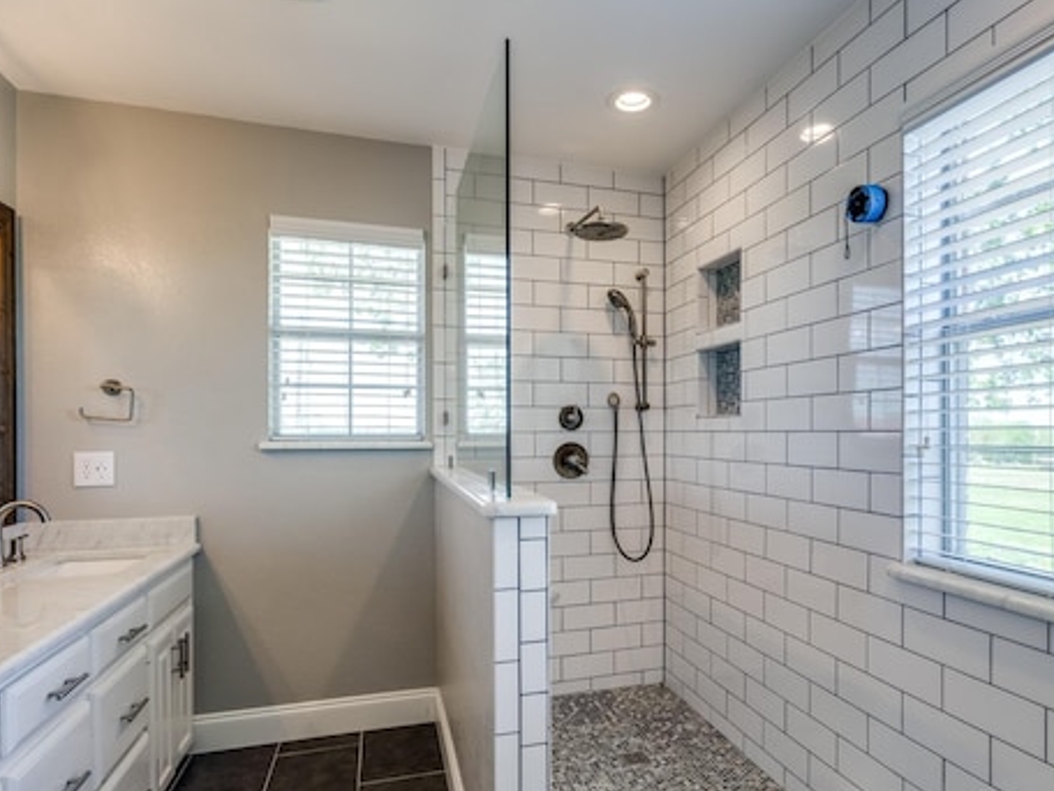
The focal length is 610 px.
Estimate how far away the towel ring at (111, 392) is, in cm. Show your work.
Edges: (77, 408), (137, 408)
Actual size ≈ 23.4 cm
Size in the image = 137 − 77 = 60 px
Depth = focal length × actual size ÷ size in the image = 610 × 23.4 ÷ 60 = 237.9 cm
